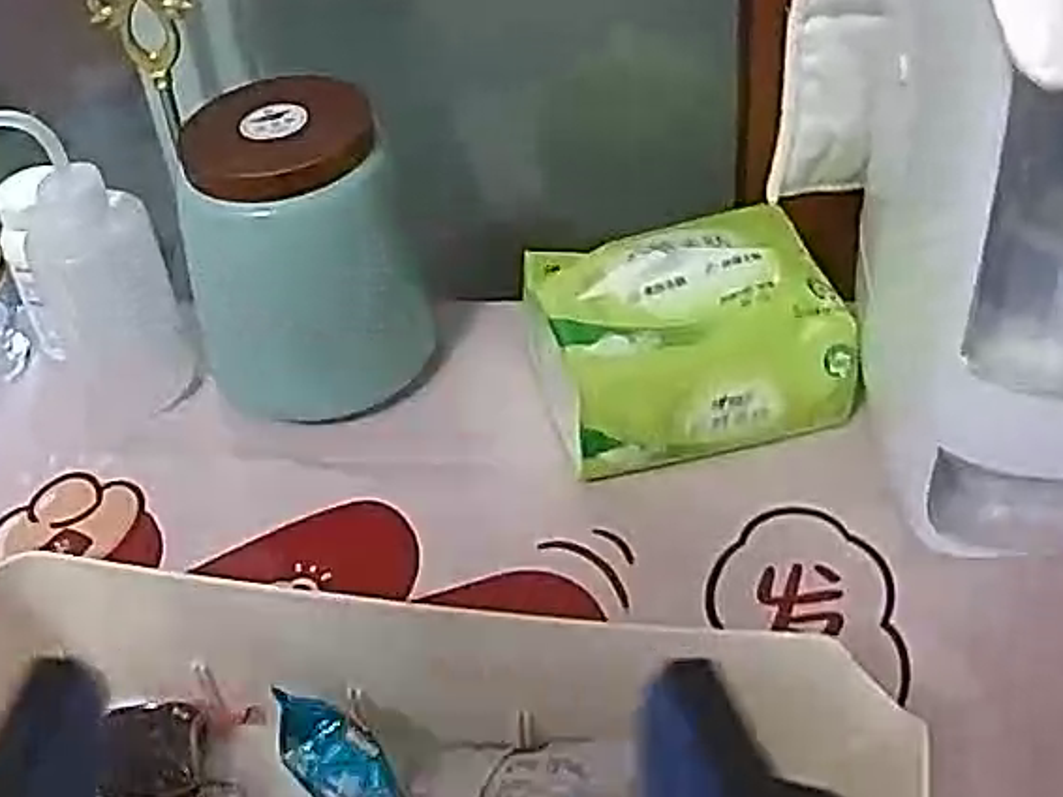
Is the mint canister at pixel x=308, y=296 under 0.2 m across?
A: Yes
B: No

A

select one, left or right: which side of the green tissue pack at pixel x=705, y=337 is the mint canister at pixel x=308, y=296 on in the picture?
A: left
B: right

A

